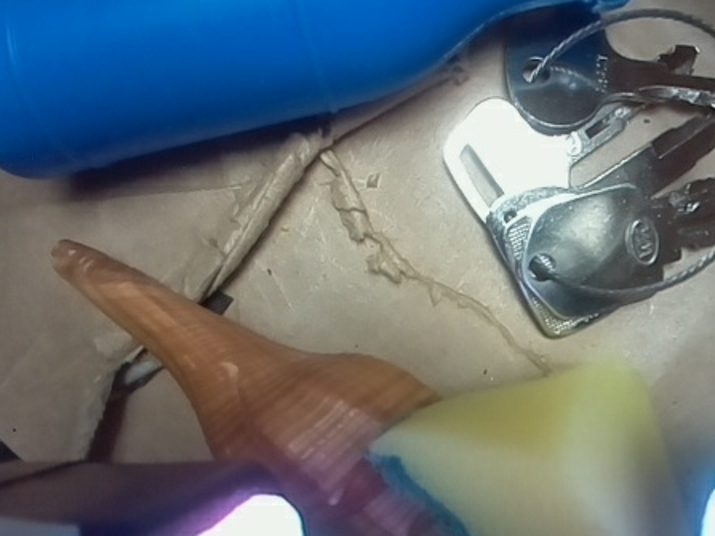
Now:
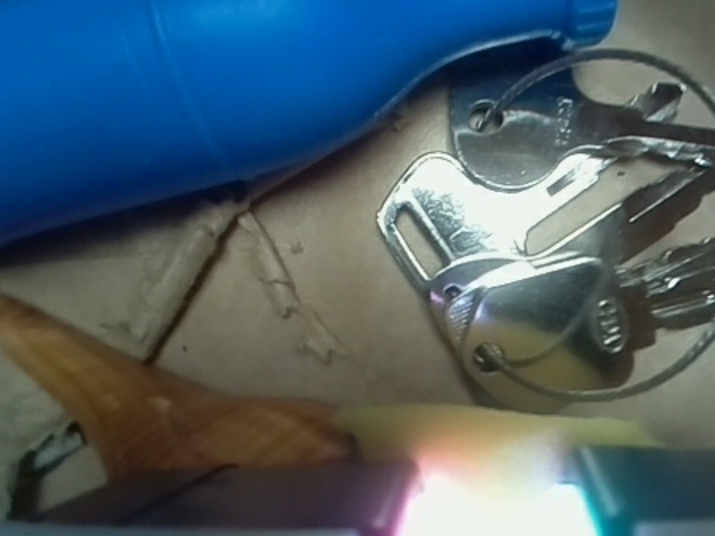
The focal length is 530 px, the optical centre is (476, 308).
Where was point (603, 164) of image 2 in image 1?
[633, 111]
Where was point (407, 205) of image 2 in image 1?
[468, 146]
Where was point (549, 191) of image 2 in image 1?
[588, 133]
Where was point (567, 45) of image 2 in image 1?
[598, 7]
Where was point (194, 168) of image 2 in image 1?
[302, 97]
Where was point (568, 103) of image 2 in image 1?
[604, 59]
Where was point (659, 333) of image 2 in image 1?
[684, 251]
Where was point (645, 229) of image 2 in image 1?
[670, 166]
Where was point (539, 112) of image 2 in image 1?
[580, 67]
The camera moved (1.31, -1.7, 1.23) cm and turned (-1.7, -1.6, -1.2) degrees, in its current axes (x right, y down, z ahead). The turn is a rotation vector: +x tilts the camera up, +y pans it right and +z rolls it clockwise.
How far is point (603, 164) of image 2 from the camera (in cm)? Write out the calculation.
In image 1: (633, 111)
Lens distortion: small
With the camera's turn undone = (633, 111) rotated by (1.7, 1.6, 1.2) degrees = (656, 95)
Parallax in y = 95 - 164 = -69 px
Pixels from centre = 95 - 308 = -213 px
Depth = (focal length * move down - pixels from centre * move ahead) / parallax = (530 * (-1.7) - (-213) * 1.23) / (-69) = (-901 - (-261.99)) / (-69) = -639.01 / (-69) = 9.3 cm
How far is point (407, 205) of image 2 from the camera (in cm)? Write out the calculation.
In image 1: (468, 146)
Lens distortion: small
With the camera's turn undone = (468, 146) rotated by (1.7, 1.6, 1.2) degrees = (486, 129)
Parallax in x = 486 - 407 = 79 px
Pixels from centre = 486 - 476 = 10 px
Depth = (focal length * move right - pixels from centre * move ahead) / parallax = (530 * 1.31 - 10 * 1.23) / 79 = (694.3 - 12.3) / 79 = 682 / 79 = 8.6 cm
